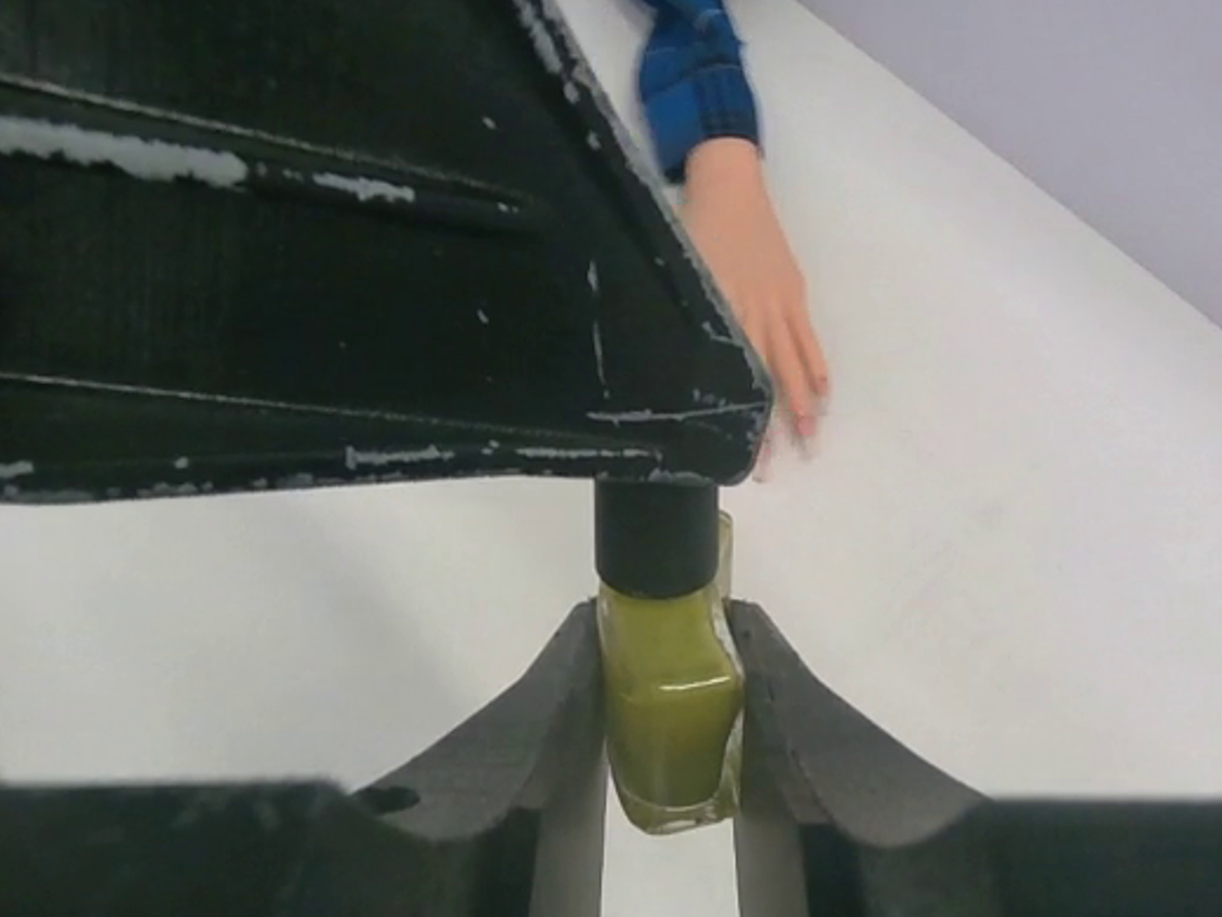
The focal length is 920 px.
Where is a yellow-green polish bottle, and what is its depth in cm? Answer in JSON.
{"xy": [673, 680], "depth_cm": 11.2}
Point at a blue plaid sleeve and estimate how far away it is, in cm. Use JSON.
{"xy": [694, 83], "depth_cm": 57.0}
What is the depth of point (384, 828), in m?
0.042
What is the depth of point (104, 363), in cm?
6.9
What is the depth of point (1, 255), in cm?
6.4
